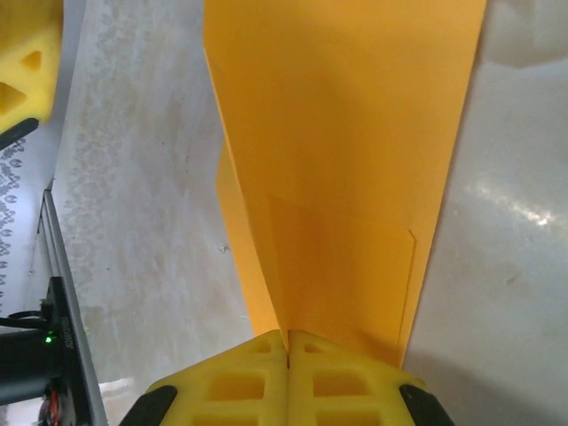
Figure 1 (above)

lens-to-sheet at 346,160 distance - 4.0 in
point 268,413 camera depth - 2.2 in
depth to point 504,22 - 2.9 in
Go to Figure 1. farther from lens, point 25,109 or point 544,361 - point 25,109
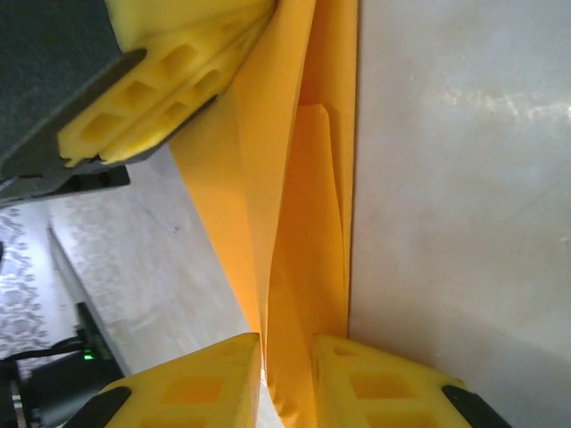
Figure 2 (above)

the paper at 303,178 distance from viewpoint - 3.3 in
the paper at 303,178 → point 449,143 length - 1.3 in
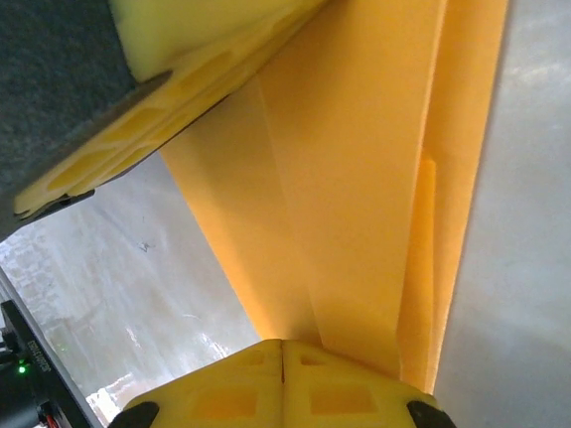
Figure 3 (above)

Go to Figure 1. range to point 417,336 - 3.2 in
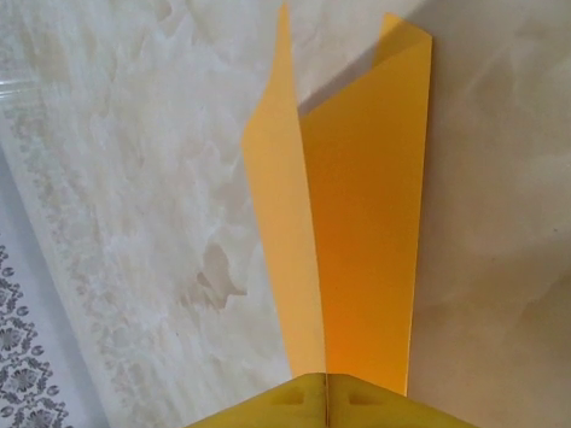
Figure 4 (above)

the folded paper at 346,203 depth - 4.6 in
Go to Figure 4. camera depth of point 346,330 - 5.0 in
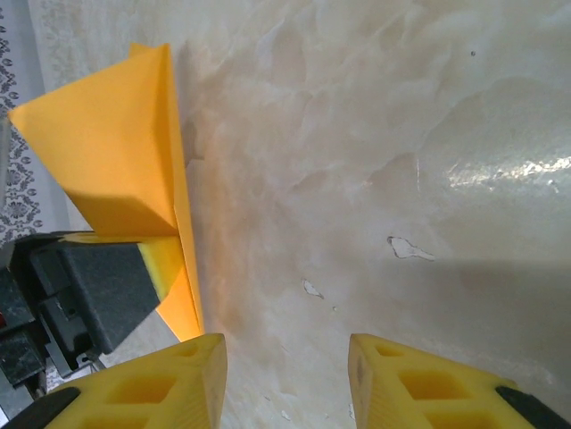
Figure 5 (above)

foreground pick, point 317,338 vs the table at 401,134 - the table at 401,134
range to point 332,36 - 4.9 in
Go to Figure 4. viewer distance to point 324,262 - 5.0 in
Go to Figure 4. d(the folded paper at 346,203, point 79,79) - 9.3 in
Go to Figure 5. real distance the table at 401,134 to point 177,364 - 3.6 in
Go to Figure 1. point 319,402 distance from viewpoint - 2.3 in
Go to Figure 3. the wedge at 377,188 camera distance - 2.6 in
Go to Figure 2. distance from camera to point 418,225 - 2.7 in
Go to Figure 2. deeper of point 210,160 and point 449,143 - point 210,160
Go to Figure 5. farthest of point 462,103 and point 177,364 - point 462,103
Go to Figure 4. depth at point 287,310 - 6.5 in
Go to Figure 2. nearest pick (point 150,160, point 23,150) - point 23,150
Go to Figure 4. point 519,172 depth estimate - 3.4 in
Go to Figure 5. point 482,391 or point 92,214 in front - point 482,391
